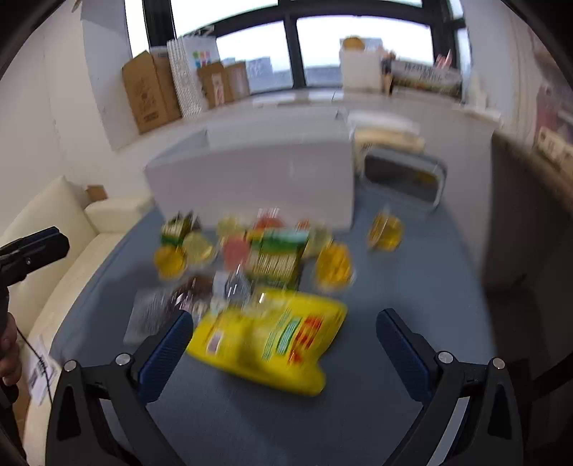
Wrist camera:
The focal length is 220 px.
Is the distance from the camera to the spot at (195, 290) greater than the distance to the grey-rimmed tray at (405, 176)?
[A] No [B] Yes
[A]
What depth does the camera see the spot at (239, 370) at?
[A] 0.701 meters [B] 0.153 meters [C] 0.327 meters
[B]
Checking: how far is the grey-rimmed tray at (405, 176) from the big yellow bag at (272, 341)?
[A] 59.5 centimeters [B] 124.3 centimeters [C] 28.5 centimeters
[C]
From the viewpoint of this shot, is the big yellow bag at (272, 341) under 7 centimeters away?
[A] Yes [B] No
[B]
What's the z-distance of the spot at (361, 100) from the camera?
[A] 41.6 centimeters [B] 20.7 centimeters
[A]
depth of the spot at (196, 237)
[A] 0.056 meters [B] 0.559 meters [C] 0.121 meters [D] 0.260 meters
[D]
